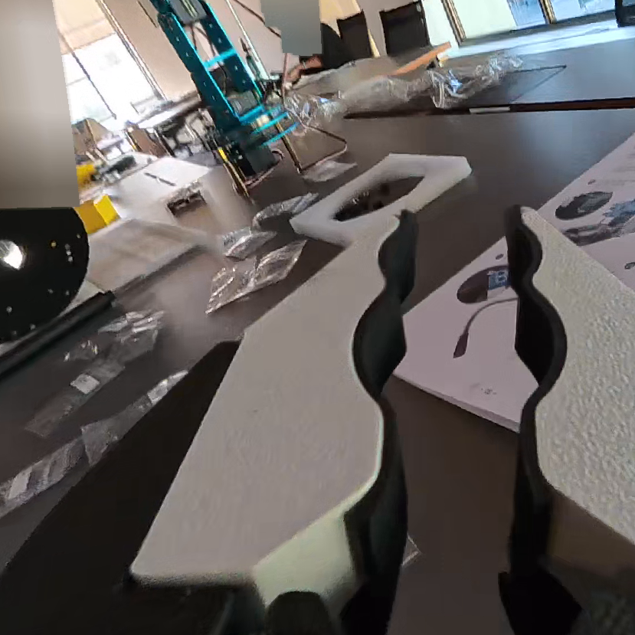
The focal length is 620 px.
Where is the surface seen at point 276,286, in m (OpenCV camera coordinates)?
(-0.024, -0.024, 0.460)

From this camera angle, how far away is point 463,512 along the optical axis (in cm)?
20.3

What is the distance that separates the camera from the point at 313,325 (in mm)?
101

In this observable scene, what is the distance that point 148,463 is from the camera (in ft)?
0.274

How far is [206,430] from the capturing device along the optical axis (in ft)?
0.284

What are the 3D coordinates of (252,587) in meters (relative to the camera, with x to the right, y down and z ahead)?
(-0.006, 0.027, 0.068)

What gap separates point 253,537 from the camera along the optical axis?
0.072 meters

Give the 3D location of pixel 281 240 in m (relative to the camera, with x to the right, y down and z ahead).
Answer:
(-0.026, -0.069, 0.553)

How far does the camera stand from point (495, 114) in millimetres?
571

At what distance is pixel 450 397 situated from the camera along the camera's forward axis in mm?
250

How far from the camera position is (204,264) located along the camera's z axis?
597mm

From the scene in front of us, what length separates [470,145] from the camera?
1.725 ft
